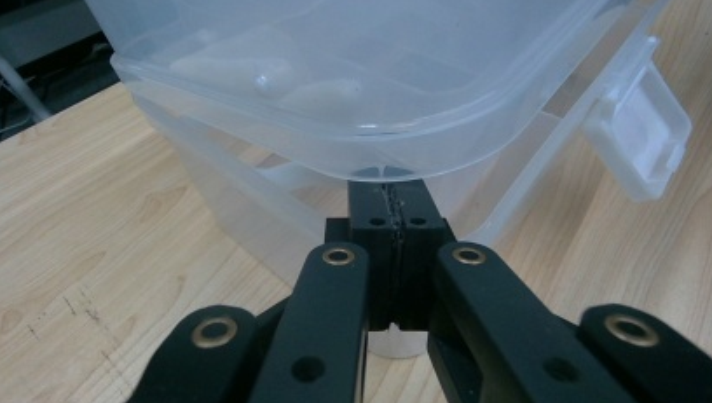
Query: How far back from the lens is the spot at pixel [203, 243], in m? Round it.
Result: 0.24 meters
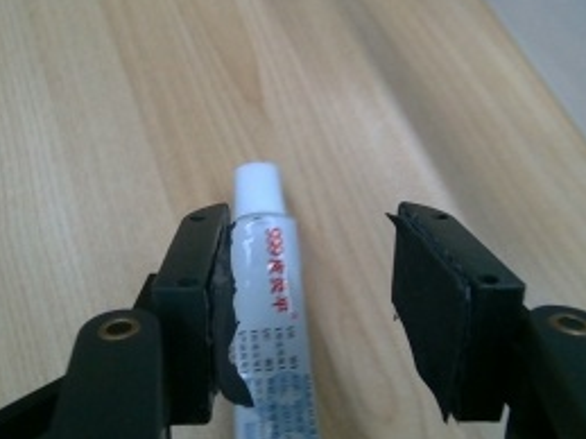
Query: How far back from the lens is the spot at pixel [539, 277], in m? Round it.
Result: 0.15 meters
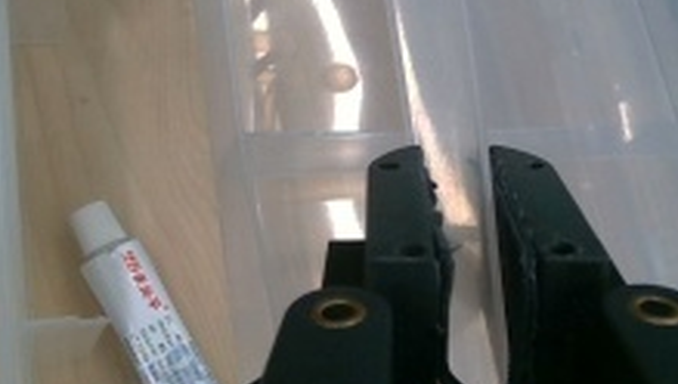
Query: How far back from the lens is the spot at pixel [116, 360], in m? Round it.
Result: 0.25 meters
